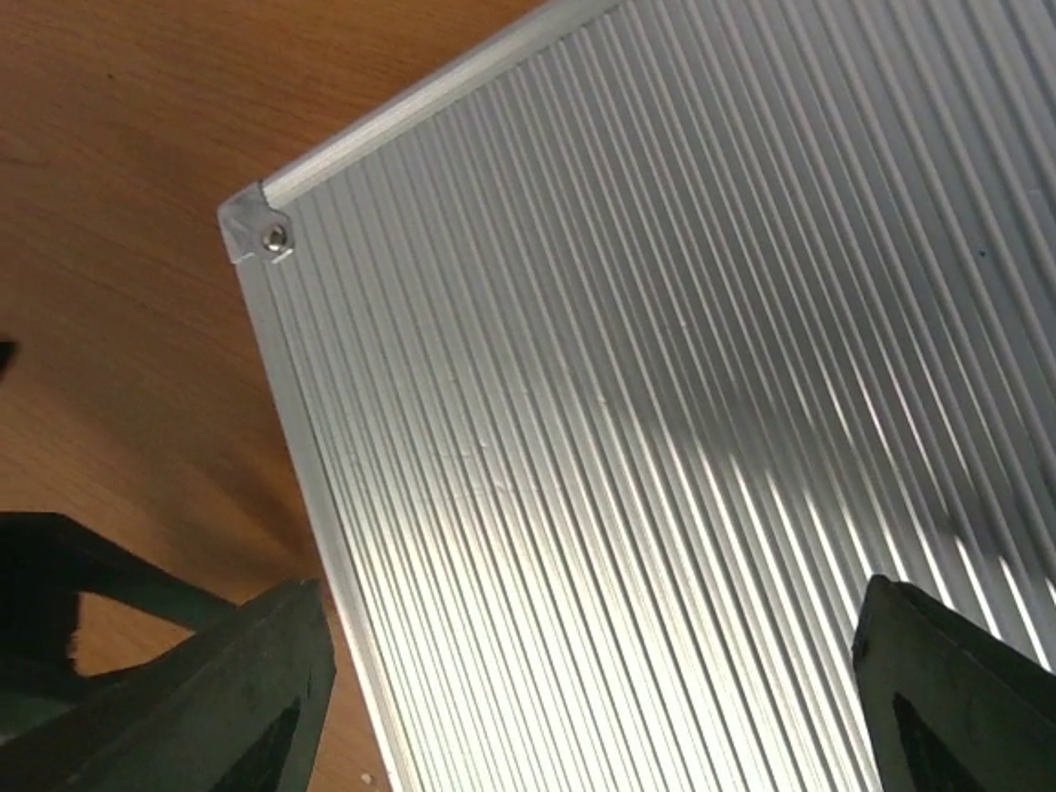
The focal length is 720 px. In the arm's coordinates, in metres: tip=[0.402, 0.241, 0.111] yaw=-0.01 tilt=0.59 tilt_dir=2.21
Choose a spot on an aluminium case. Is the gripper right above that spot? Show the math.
Aluminium case: at (742, 293)
Going straight down, the gripper lands at: (672, 553)
Gap right in the picture ≈ 0.013 m
Gap up in the picture ≈ 0.047 m
Picture right, in the arm's axes = (cos(yaw), sin(yaw)) = (cos(-0.01), sin(-0.01)) = (1.000, -0.010)
Picture up, in the arm's axes = (-sin(yaw), cos(yaw)) = (0.010, 1.000)
Move = gap right × picture right + gap up × picture up = 0.013 × (1.000, -0.010) + 0.047 × (0.010, 1.000) = (0.013, 0.047) m
Goal = tip + move = (0.402, 0.241) + (0.013, 0.047) = (0.415, 0.288) m
Distance to move = √(0.013² + 0.047²) = 0.049 m
Lined up (within 0.02 m)? 0.049 ≥ 0.02, so no
